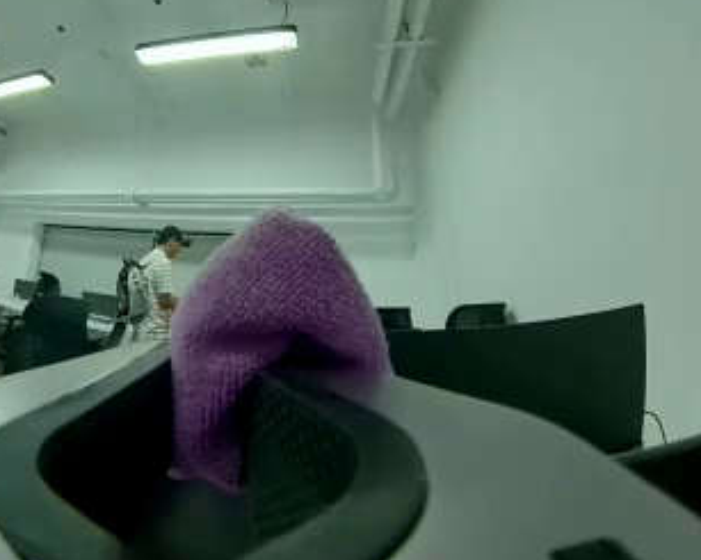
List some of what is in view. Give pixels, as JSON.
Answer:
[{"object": "cloth", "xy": [266, 328]}]

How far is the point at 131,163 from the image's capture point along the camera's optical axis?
3234mm

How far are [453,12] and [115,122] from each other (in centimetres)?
383.2

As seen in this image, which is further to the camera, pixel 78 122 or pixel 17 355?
pixel 78 122

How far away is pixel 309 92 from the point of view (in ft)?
11.100

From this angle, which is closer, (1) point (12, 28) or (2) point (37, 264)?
(1) point (12, 28)

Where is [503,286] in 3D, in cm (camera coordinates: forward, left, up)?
(206.6, -85.3, -6.2)

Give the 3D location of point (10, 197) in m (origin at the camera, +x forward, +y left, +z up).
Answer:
(2.800, 4.119, 0.777)

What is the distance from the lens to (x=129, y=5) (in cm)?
180.1

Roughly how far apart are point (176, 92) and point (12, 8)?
1961 millimetres

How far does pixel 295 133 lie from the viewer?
3393 millimetres

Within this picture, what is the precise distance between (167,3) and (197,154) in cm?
167.4

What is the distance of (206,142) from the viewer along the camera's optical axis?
10.848ft

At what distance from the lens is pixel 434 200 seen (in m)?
3.129

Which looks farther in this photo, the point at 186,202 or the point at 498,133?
the point at 186,202

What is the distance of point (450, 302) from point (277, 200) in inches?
66.01

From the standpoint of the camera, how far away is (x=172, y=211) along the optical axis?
3256 millimetres

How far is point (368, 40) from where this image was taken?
2.692m
